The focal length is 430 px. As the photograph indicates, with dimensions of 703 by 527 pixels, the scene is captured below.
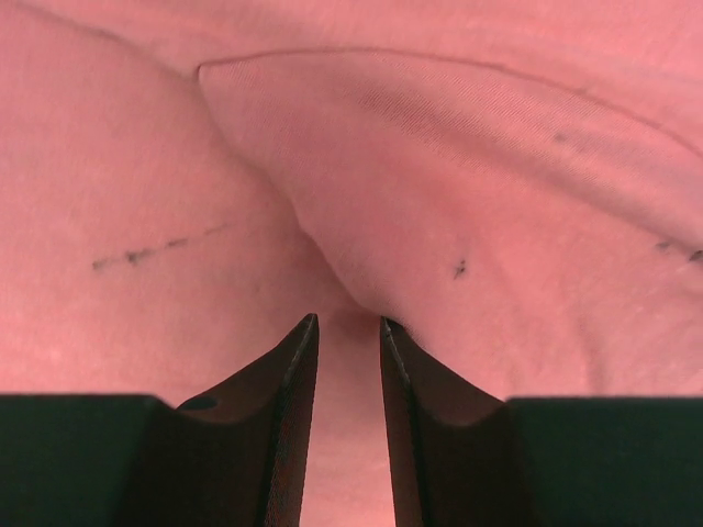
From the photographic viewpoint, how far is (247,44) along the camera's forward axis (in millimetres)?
133

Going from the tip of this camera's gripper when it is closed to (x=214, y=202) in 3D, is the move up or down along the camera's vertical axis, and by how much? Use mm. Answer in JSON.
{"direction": "up", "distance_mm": 42}

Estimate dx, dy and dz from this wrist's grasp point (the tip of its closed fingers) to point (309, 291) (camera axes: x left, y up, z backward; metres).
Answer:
(0.014, 0.011, -0.010)

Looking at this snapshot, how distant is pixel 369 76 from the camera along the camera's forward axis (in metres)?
0.133

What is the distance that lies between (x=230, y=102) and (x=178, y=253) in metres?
0.057

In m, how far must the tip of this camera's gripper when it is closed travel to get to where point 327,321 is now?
0.016

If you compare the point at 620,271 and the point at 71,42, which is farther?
the point at 620,271

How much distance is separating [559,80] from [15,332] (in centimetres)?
21.4

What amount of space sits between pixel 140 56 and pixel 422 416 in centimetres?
13.6

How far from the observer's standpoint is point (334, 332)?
0.165m

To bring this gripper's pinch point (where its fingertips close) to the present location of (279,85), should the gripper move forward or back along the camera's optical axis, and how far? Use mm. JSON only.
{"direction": "back", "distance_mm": 19}

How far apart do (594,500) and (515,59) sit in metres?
0.140

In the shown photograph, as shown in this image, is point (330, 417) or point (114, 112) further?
point (330, 417)

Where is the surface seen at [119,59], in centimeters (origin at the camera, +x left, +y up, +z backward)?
(7.3, 6.5, -13.4)

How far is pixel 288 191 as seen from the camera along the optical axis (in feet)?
0.467

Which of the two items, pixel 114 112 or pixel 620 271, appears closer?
pixel 114 112

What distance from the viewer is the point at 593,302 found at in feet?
0.538

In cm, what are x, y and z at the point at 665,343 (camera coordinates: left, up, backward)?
(-12.5, -3.0, -17.0)

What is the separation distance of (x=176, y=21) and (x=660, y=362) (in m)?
0.217

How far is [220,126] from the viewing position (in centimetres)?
13.2

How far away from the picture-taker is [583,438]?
0.032 m

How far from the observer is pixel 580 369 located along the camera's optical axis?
173 millimetres

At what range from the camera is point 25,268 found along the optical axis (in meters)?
0.154

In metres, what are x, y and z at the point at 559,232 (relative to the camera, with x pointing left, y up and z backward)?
(-0.075, 0.013, -0.155)

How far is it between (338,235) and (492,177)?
0.186 feet
